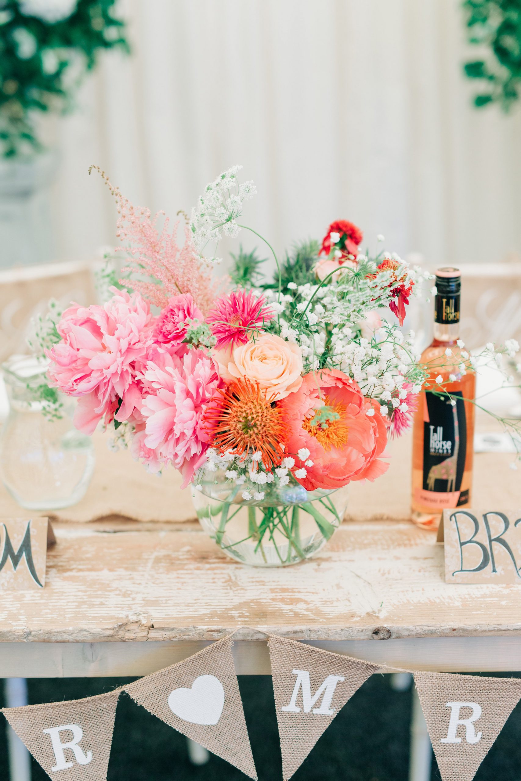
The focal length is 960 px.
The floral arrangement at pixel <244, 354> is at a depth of 87.3 cm.
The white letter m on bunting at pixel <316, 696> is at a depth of 96.3 cm.
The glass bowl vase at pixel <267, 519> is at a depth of 101.8 cm.
